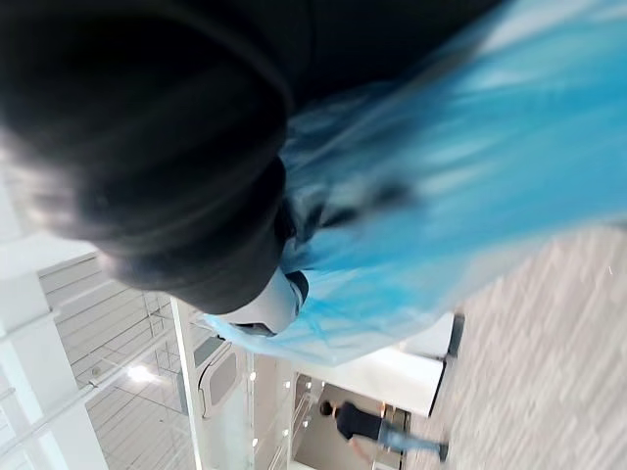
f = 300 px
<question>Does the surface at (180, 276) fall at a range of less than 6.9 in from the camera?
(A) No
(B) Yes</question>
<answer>B</answer>
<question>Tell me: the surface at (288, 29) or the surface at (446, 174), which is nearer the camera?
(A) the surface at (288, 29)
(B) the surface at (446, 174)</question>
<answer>A</answer>
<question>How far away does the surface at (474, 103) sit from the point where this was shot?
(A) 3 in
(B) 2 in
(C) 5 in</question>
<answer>C</answer>
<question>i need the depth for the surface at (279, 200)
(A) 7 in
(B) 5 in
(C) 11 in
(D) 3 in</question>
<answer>D</answer>
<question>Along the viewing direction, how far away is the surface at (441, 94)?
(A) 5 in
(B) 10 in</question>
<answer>A</answer>
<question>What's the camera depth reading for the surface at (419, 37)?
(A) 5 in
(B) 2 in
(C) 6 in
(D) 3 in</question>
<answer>A</answer>
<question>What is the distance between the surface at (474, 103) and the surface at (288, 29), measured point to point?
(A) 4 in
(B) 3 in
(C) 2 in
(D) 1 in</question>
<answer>A</answer>
